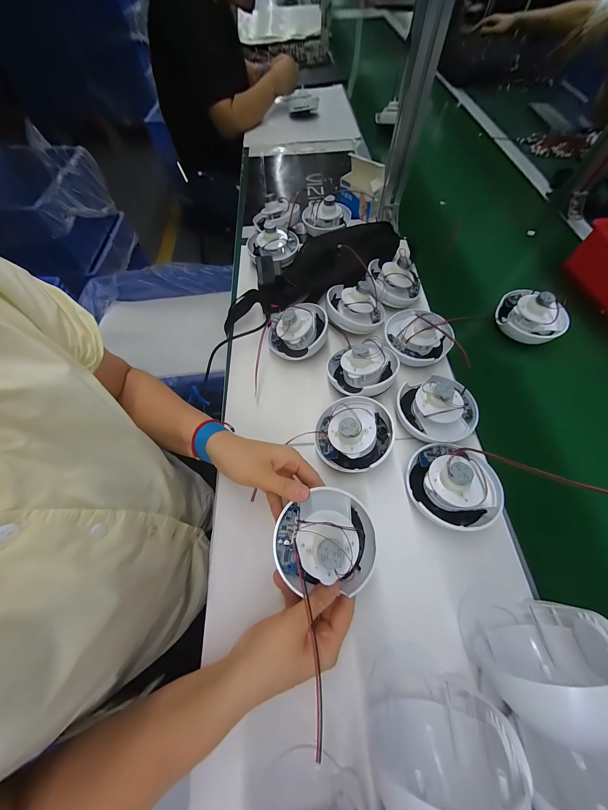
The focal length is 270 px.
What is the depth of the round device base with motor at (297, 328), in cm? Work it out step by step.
Opposite edges: (268, 332), (327, 332)
True size ~ 10.1 cm
Size in the image = 327 - 268 = 59 px
Depth = focal length * true size / size in the image = 270 * 10.1 / 59 = 46.2 cm
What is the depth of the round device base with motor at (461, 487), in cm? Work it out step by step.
Opposite edges: (406, 487), (502, 487)
True size ~ 11.8 cm
Size in the image = 502 - 406 = 96 px
Depth = focal length * true size / size in the image = 270 * 11.8 / 96 = 33.2 cm
